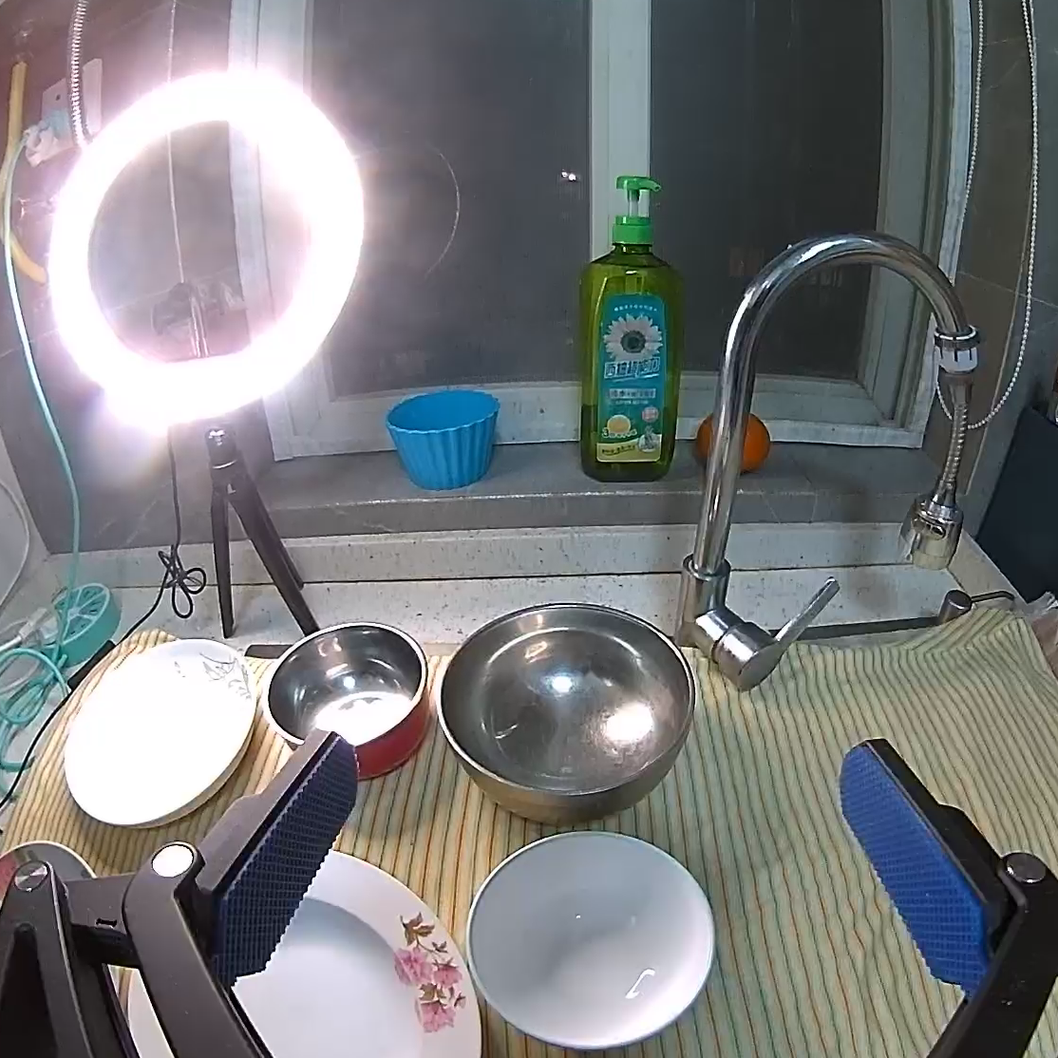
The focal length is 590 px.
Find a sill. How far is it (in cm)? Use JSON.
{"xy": [536, 483], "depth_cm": 54.9}
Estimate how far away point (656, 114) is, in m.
0.439
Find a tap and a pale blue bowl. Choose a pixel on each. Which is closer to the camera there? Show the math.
Tap: pixel (742, 646), depth ≈ 39.3 cm
Pale blue bowl: pixel (451, 453), depth ≈ 51.1 cm
Depths: 39.3 < 51.1
Closer to the camera: tap
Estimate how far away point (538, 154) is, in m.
0.460
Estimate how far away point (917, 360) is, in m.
0.590
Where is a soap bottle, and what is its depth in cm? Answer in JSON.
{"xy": [631, 291], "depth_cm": 44.1}
